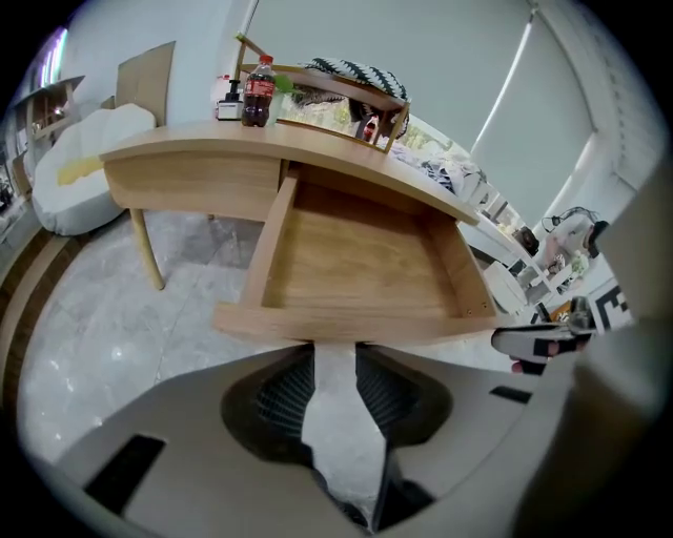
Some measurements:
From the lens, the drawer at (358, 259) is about 24 cm away.
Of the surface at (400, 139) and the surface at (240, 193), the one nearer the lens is the surface at (240, 193).
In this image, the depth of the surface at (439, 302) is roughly 25 cm.
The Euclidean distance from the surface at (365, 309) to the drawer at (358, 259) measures 8 cm.
